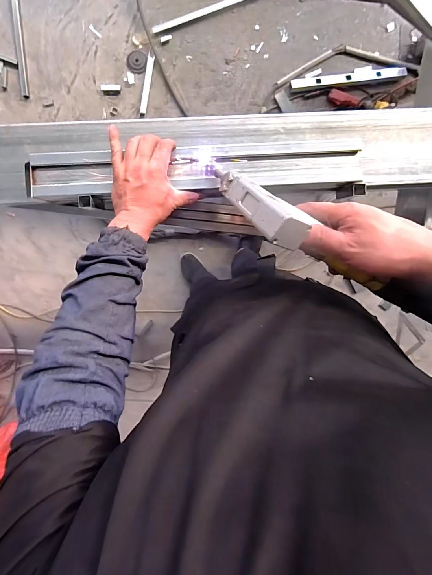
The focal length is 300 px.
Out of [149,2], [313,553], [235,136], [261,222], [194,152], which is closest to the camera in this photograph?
[313,553]

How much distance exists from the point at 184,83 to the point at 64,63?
0.532 meters

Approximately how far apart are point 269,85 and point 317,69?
0.733 feet

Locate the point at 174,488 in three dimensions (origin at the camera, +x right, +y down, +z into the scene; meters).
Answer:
(-0.030, 0.132, 0.220)

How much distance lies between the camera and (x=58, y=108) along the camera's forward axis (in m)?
1.157

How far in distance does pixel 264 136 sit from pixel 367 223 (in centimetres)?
31.3

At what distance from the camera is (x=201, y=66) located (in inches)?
46.61

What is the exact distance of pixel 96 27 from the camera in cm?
108.3

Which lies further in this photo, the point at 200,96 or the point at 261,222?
the point at 200,96

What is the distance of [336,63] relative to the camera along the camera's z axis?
1241 mm

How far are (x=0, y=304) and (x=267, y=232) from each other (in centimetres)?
151.8

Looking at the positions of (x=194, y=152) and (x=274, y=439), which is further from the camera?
(x=194, y=152)

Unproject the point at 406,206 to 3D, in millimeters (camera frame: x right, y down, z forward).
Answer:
(438, -198, 703)

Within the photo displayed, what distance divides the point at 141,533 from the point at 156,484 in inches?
1.02

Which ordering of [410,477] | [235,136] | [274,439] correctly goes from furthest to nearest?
1. [235,136]
2. [274,439]
3. [410,477]

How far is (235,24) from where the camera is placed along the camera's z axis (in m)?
1.157

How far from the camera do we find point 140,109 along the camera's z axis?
119.0 centimetres

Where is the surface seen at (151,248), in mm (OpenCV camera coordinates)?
(-312, -199, 1365)

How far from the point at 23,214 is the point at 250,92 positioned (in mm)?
1176

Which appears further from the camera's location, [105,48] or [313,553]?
[105,48]

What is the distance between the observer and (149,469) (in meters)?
0.233

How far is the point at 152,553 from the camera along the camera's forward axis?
19.7 cm

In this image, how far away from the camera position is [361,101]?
4.135ft
